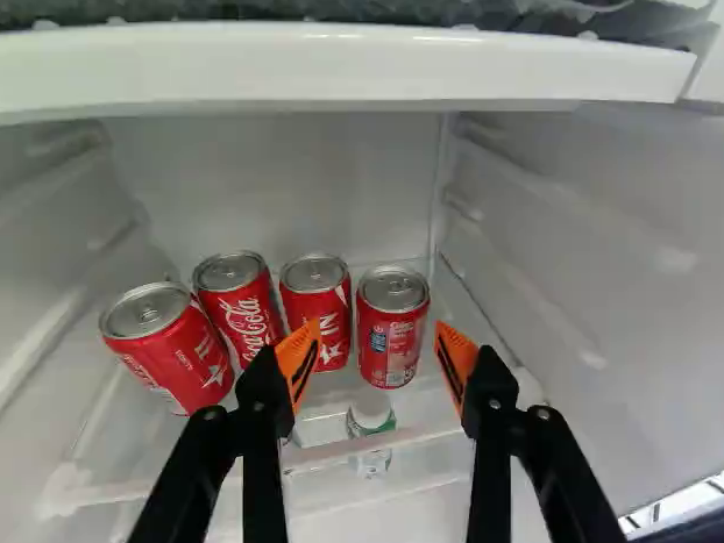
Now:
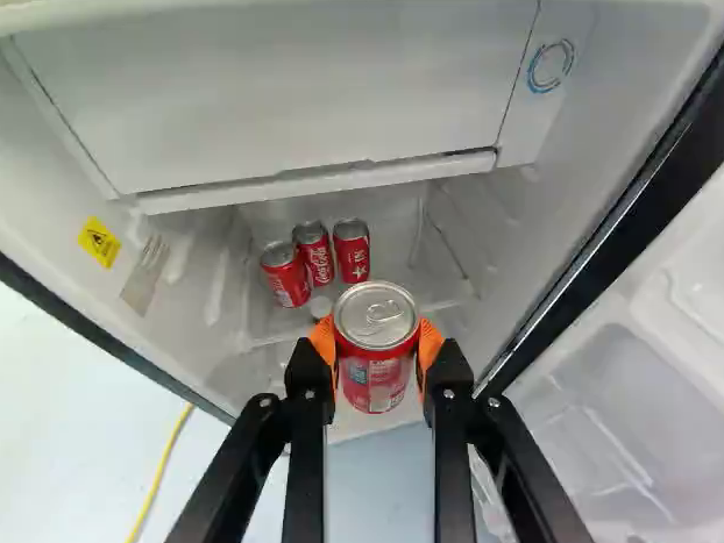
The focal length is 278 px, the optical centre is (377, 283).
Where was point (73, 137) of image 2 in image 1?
out of view
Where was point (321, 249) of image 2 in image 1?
[250, 303]
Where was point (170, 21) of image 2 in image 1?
out of view
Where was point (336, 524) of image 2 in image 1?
out of view
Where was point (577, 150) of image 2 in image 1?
out of view
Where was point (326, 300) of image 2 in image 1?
hidden
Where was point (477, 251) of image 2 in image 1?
[548, 319]
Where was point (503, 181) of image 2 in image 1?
[634, 173]
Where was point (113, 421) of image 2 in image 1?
out of view
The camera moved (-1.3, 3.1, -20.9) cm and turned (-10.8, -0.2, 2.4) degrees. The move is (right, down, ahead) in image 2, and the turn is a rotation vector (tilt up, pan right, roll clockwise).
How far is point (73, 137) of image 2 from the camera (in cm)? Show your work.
In image 1: out of view, so can't triangulate
Depth by eye ≈ 18.0 cm
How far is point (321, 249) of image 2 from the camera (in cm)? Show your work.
In image 1: (250, 303)
Lens distortion: small
Without the rotation = (250, 303) rotated by (10.8, 0.2, -2.4) degrees = (251, 256)
Disparity in x = 251 − 321 = -70 px
Pixels from centre = 251 − 377 = -126 px
Depth = (focal length × move right − pixels from centre × move ahead) ÷ disparity = (278 × (-1.3) − (-126) × (-20.9)) ÷ (-70) = (-361.4 − 2633.4) ÷ (-70) = -2994.8 ÷ (-70) = 42.8 cm
